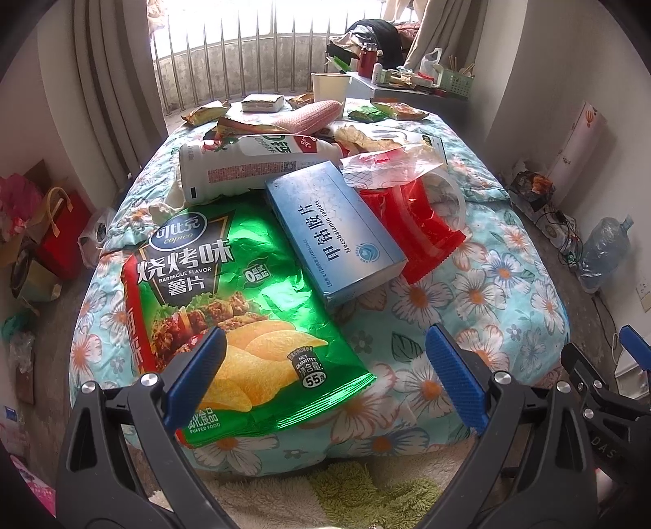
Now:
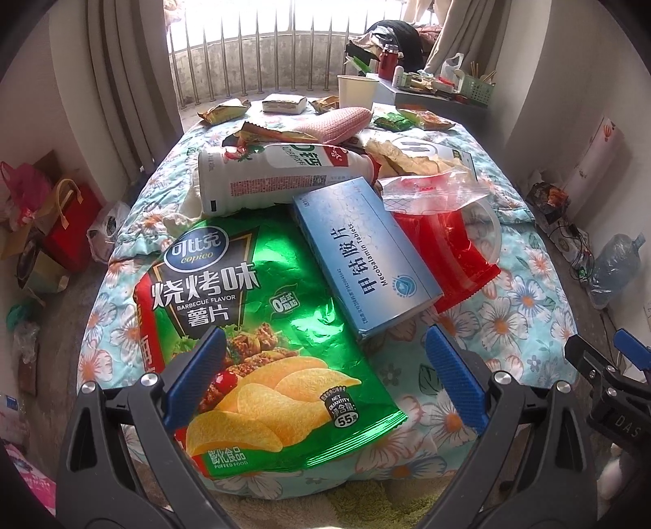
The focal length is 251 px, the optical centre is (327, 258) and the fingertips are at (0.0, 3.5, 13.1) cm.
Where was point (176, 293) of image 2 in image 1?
[159, 268]
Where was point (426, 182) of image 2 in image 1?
[383, 155]
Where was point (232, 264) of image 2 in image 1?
[209, 241]
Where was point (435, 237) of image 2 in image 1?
[399, 209]
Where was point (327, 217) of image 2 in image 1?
[295, 196]
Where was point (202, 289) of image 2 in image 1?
[182, 263]
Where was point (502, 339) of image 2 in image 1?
[478, 309]
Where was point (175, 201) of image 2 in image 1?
[160, 196]
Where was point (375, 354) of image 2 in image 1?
[346, 323]
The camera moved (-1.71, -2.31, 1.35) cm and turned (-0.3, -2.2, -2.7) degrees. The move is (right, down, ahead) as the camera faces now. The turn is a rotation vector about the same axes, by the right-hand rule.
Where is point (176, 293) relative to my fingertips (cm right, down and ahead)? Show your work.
Same point in image 1: (159, 268)
Lens distortion: too large to triangulate
Depth by eye ≈ 14.9 cm
Right of the camera ≈ -10.4 cm
Down from the camera ≈ 2.4 cm
Offset = (right, down, depth) - fingertips = (-10.4, 2.4, 14.9) - (0.0, 3.5, 13.1) = (-10.4, -1.1, 1.8) cm
Between the fingers? no
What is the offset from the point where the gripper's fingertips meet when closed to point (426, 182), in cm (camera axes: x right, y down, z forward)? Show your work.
Same point in image 1: (383, 155)
Lens distortion: too large to triangulate
Depth by eye ≈ 15.9 cm
Right of the camera ≈ 6.9 cm
Down from the camera ≈ -5.3 cm
Offset = (right, down, depth) - fingertips = (6.9, -5.3, 15.9) - (0.0, 3.5, 13.1) = (6.9, -8.8, 2.8) cm
Between the fingers? no
